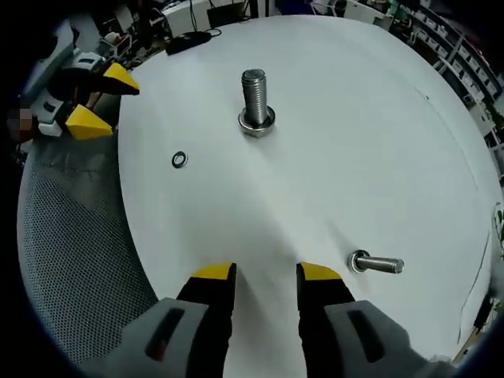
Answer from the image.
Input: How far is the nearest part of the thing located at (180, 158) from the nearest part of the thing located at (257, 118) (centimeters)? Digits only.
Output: 6.4
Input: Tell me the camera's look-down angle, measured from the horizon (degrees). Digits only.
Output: 72
